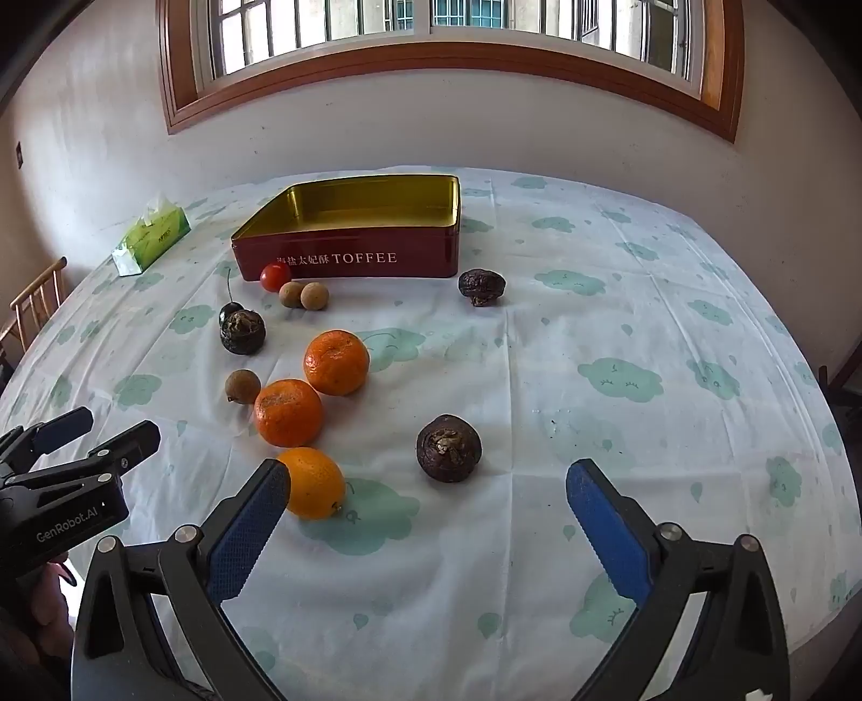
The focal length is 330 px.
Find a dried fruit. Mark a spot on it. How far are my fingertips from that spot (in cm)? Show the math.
Where the fingertips would meet: pixel (432, 457), depth ~ 12.9 cm
Dried fruit: pixel (447, 444), depth ~ 16.3 cm
Forward = object depth - fingertip depth = 16.3 - 12.9 = 3.4 cm
Right of the fingertips ~ 0.8 cm
Down from the fingertips ~ 0.3 cm
Total distance = sqrt(forward**2 + right**2 + down**2) = sqrt(3.4**2 + 0.8**2 + 0.3**2) = 3.5 cm
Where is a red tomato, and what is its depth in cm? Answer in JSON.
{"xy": [276, 273], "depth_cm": 27.9}
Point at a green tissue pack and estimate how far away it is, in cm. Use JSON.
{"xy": [162, 225], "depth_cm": 38.5}
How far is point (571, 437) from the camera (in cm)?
18.6
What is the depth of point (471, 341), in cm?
24.2
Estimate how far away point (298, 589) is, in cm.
12.9
